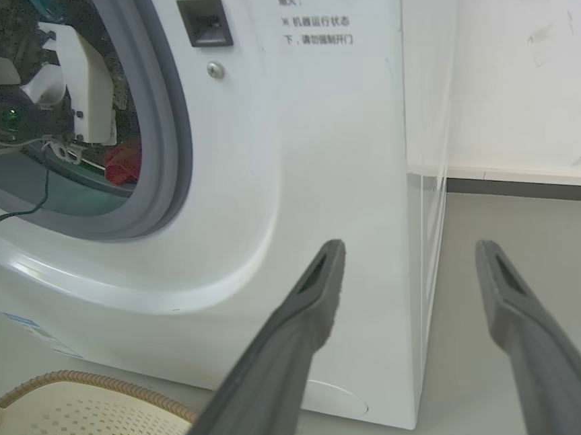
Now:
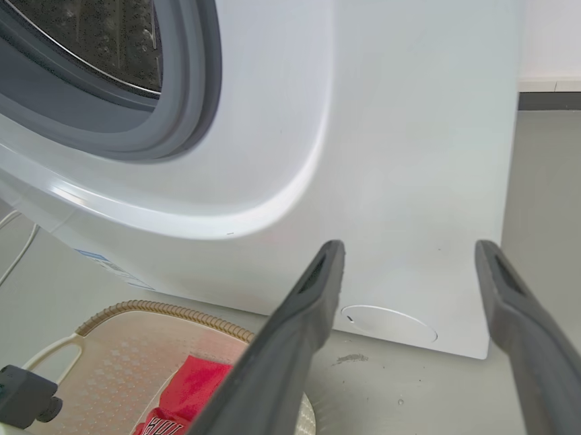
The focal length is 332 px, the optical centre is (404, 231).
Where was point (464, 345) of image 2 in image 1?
[393, 415]
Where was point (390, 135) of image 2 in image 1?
[323, 242]
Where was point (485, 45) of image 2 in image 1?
[385, 195]
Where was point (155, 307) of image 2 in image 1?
[88, 379]
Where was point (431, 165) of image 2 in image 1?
[355, 264]
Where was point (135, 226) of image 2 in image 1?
[81, 297]
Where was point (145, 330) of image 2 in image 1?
[71, 403]
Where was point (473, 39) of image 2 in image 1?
[377, 191]
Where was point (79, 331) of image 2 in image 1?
out of view
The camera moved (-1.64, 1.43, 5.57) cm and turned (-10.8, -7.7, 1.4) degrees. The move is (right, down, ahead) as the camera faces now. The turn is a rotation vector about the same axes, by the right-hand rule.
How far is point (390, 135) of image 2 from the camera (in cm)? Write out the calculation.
In image 1: (323, 242)
Lens distortion: small
Without the rotation = (323, 242) rotated by (10.8, 7.7, -1.4) degrees = (368, 181)
Parallax in y = 181 − 135 = 46 px
Pixels from centre = 181 − 231 = -50 px
Depth = (focal length × move down − pixels from centre × move ahead) / parallax = (332 × 1.43 − (-50) × 5.57) / 46 = (474.76 − (-278.5)) / 46 = 753.26 / 46 = 16.4 cm
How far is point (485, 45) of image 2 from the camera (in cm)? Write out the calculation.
In image 1: (385, 195)
Lens distortion: small
Without the rotation = (385, 195) rotated by (10.8, 7.7, -1.4) degrees = (428, 129)
Parallax in y = 129 − 45 = 84 px
Pixels from centre = 129 − 231 = -102 px
Depth = (focal length × move down − pixels from centre × move ahead) / parallax = (332 × 1.43 − (-102) × 5.57) / 84 = (474.76 − (-568.14)) / 84 = 1042.9 / 84 = 12.4 cm
